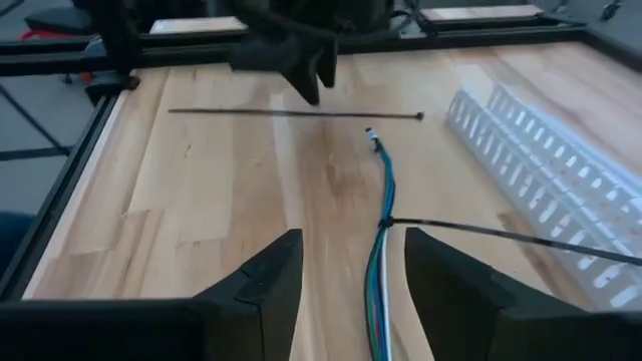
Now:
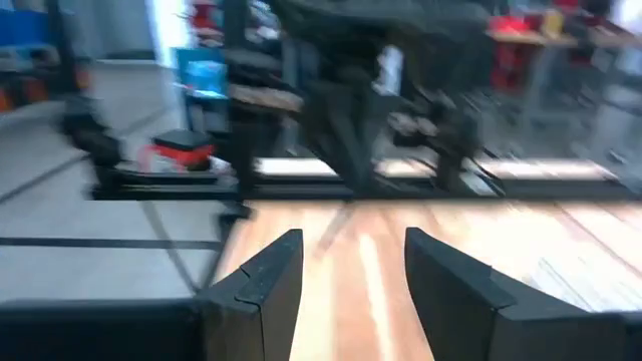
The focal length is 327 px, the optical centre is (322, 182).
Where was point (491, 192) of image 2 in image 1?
[421, 35]
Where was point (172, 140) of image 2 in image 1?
[55, 23]
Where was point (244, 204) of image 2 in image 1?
[131, 74]
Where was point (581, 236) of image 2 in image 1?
[508, 77]
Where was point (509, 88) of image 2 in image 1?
out of view
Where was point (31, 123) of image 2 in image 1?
out of view
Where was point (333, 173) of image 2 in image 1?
[240, 27]
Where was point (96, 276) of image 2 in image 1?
[7, 191]
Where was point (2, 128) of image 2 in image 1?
out of view
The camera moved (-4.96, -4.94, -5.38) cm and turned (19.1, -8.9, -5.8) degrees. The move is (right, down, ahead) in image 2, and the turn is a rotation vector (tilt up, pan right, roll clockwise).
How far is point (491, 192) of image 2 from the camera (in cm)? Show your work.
Same point in image 1: (421, 35)
Lens distortion: small
Without the rotation = (421, 35) rotated by (-19.1, 8.9, 5.8) degrees = (478, 161)
Disparity in y = 161 - 192 = -31 px
Pixels from centre = 161 - 182 = -21 px
Depth = (focal length * move down - pixels from centre * move ahead) / disparity = (327 * (-4.94) - (-21) * (-5.38)) / (-31) = (-1615.38 - 112.98) / (-31) = -1728.36 / (-31) = 55.8 cm
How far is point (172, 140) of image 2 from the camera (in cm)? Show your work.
Same point in image 1: (55, 23)
Lens distortion: small
Without the rotation = (55, 23) rotated by (-19.1, 8.9, 5.8) degrees = (160, 133)
Disparity in x = 160 - 172 = -12 px
Pixels from centre = 160 - 322 = -162 px
Depth = (focal length * move right - pixels from centre * move ahead) / disparity = (327 * (-4.96) - (-162) * (-5.38)) / (-12) = (-1621.92 - 871.56) / (-12) = -2493.48 / (-12) = 207.8 cm
